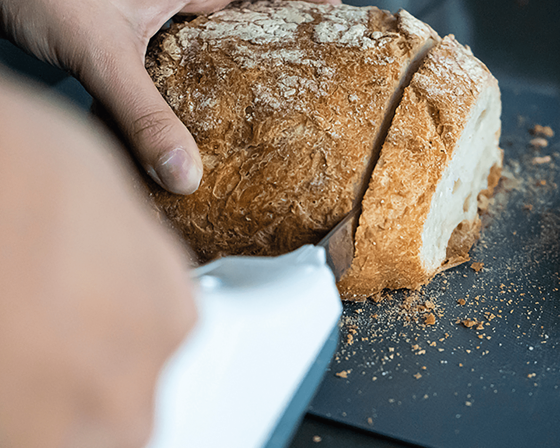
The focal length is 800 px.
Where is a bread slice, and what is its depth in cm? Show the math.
Location: (430, 176)
Endpoints: (369, 295), (473, 55)
Size in pixels = √((473 - 369)² + (295 - 55)²) = 262 px
True size ≈ 11.7 cm
Depth = focal length · true size / size in pixels = 800 · 11.7 / 262 = 35.7 cm
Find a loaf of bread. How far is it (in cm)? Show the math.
Location: (331, 134)
Endpoints: (154, 81), (493, 184)
Size in pixels = √((493 - 154)² + (184 - 81)²) = 354 px
True size ≈ 15.8 cm
Depth = focal length · true size / size in pixels = 800 · 15.8 / 354 = 35.7 cm
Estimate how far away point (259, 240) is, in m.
0.355
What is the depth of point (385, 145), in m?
0.341
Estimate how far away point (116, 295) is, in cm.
19.2
